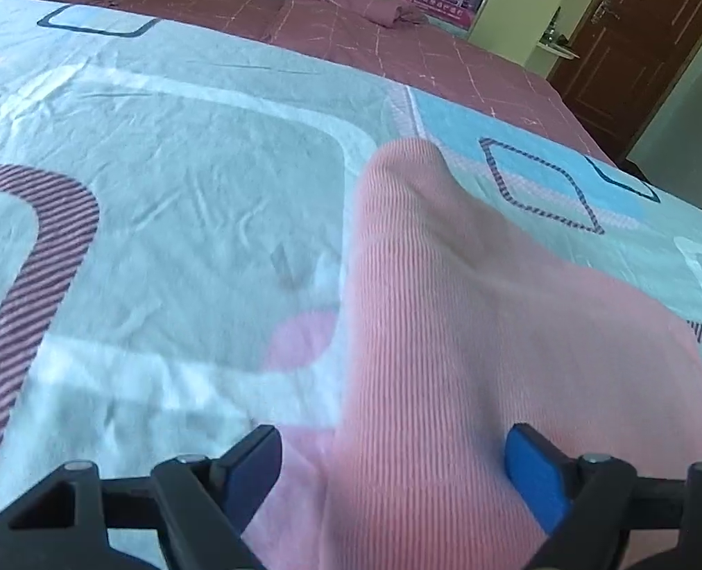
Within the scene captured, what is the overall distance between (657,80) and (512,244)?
3.35 meters

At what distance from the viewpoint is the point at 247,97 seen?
347mm

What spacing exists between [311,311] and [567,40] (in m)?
2.96

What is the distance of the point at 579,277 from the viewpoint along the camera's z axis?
263mm

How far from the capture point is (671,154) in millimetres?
2797

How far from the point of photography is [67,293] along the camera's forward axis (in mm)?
187

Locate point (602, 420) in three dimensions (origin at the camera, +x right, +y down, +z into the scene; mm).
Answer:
(103, 55, 190)

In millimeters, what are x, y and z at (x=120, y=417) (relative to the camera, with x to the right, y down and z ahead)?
(-80, 44, 160)

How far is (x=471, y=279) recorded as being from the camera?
205mm

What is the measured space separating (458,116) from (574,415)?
34.1 cm

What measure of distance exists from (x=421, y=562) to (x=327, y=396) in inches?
3.30

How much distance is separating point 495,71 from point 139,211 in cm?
157.5

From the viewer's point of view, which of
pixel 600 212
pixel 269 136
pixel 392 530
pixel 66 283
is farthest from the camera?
pixel 600 212

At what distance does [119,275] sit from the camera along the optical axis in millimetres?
203

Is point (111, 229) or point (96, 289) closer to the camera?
point (96, 289)

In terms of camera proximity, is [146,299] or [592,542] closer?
[592,542]

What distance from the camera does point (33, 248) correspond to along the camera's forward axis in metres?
0.20

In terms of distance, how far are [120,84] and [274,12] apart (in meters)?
1.30

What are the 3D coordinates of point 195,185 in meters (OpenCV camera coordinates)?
(-0.082, -0.052, 0.260)

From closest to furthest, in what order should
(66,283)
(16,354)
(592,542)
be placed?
1. (592,542)
2. (16,354)
3. (66,283)

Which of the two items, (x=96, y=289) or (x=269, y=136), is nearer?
(x=96, y=289)

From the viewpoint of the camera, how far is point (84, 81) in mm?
302

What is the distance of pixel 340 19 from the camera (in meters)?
1.36
